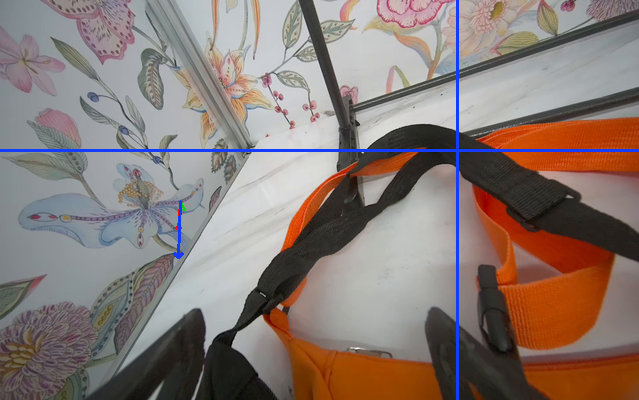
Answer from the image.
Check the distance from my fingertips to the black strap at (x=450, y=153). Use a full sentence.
The Euclidean distance from the gripper fingertips to the black strap at (x=450, y=153) is 169 millimeters.

